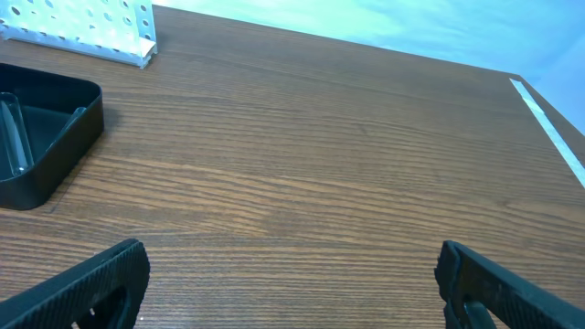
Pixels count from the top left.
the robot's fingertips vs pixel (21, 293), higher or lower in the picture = higher
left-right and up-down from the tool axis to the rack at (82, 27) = 10.9 in left; 2.0 in up
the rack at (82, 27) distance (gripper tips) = 17.5 in
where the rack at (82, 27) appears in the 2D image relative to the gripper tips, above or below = above
